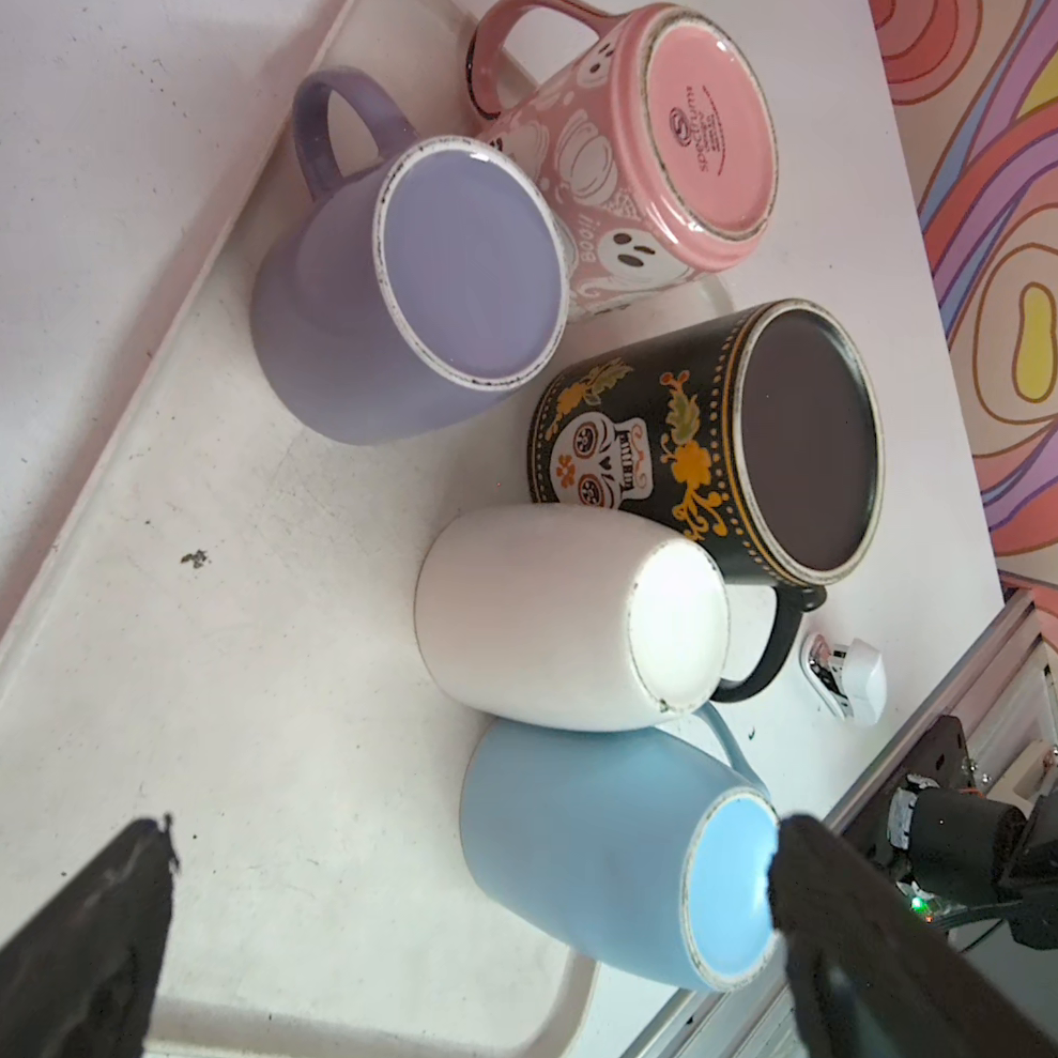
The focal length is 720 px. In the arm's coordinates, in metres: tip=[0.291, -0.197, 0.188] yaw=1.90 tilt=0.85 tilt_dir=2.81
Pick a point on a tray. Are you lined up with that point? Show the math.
Tray: pixel (205, 683)
Where the gripper would land if lowered vertically: (159, 703)
Offset right in the image ≈ 0.014 m
Offset up in the image ≈ 0.005 m
Image right, in the arm's axes = (cos(yaw), sin(yaw)) = (cos(1.90), sin(1.90)) = (-0.323, 0.946)
Image up, in the arm's axes = (-sin(yaw), cos(yaw)) = (-0.946, -0.323)
Move = offset right × image right + offset up × image up = 0.014 × (-0.323, 0.946) + 0.005 × (-0.946, -0.323) = (-0.009, 0.012) m
Target = tip + move = (0.291, -0.197) + (-0.009, 0.012) = (0.282, -0.185) m
Distance to move = √((-0.009)² + 0.012²) = 0.015 m
Lined up (within 0.02 m)? 0.015 < 0.02, so yes
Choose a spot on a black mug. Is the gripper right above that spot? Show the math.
Black mug: pixel (713, 428)
Where the gripper would land if lowered vertically: (159, 703)
Offset right in the image ≈ 0.152 m
Offset up in the image ≈ 0.084 m
Image right, in the arm's axes = (cos(yaw), sin(yaw)) = (cos(1.90), sin(1.90)) = (-0.323, 0.946)
Image up, in the arm's axes = (-sin(yaw), cos(yaw)) = (-0.946, -0.323)
Move = offset right × image right + offset up × image up = 0.152 × (-0.323, 0.946) + 0.084 × (-0.946, -0.323) = (-0.129, 0.117) m
Target = tip + move = (0.291, -0.197) + (-0.129, 0.117) = (0.162, -0.080) m
Distance to move = √((-0.129)² + 0.117²) = 0.174 m
Lined up (within 0.02 m)? 0.174 ≥ 0.02, so no
